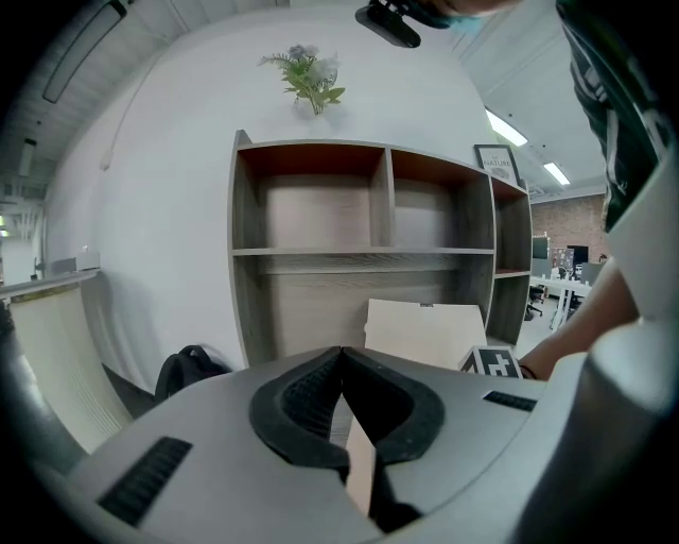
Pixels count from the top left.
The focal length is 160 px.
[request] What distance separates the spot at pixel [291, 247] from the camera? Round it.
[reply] 0.42m.
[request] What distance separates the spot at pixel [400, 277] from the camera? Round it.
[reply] 0.45m.
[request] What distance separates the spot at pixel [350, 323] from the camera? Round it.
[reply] 0.45m.
